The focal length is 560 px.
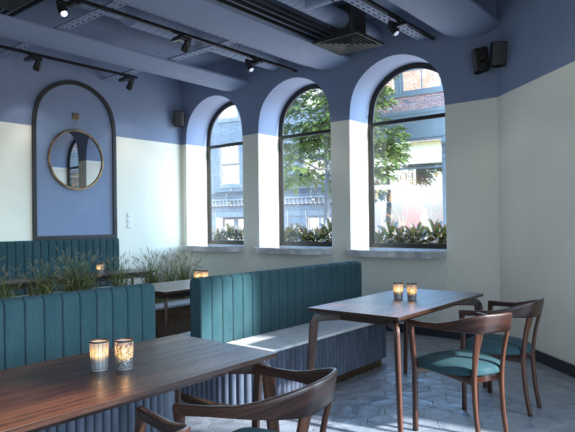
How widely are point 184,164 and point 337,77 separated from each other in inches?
126

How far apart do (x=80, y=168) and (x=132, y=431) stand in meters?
5.63

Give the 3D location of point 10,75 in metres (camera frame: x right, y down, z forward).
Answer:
(-3.58, -1.82, 7.19)

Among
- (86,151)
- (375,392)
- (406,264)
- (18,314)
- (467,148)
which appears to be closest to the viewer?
(18,314)

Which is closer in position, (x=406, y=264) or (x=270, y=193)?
(x=406, y=264)

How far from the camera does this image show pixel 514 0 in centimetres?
580

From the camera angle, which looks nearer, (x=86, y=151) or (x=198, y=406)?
(x=198, y=406)

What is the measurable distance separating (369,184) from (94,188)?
395 centimetres

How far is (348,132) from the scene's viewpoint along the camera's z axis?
7.36 m

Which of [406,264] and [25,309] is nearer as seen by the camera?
[25,309]

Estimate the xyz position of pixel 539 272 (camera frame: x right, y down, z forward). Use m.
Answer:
(2.38, 0.53, 5.37)

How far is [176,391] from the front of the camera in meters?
2.91

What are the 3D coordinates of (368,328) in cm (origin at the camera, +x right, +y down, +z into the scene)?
(73, 100, 503)

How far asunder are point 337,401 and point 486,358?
1.21 metres

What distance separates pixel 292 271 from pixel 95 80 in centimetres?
503

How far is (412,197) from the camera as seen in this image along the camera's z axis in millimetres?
7331

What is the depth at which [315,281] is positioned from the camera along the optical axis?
16.7ft

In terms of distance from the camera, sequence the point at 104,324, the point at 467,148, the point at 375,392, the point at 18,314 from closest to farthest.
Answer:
the point at 18,314
the point at 104,324
the point at 375,392
the point at 467,148

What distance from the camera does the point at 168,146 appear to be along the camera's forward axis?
919 centimetres

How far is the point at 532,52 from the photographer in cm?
548

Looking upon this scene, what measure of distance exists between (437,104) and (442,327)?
14.3 feet

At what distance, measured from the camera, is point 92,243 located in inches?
315

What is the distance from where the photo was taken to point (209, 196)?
967 cm
